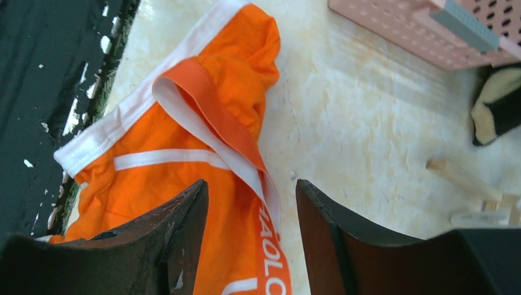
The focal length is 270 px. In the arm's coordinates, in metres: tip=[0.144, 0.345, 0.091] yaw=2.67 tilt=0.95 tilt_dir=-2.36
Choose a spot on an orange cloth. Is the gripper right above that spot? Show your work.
Orange cloth: pixel (221, 79)
Where the gripper would land: (219, 175)
Offset right in the image ~ -0.005 m
Offset up in the image ~ 0.072 m
Image right, in the arm's axes = (cos(yaw), sin(yaw)) = (cos(2.67), sin(2.67)) = (-0.891, 0.454)
Image up, in the arm's axes = (-sin(yaw), cos(yaw)) = (-0.454, -0.891)
Move = offset right * image right + offset up * image up = -0.005 * (-0.891, 0.454) + 0.072 * (-0.454, -0.891) = (-0.028, -0.066) m
Goal = tip + move = (0.144, 0.345) + (-0.028, -0.066) = (0.116, 0.279) m
Length of the move = sqrt((-0.028)**2 + (-0.066)**2) = 0.072 m
Lined up (within 0.02 m)? 0.072 >= 0.02, so no
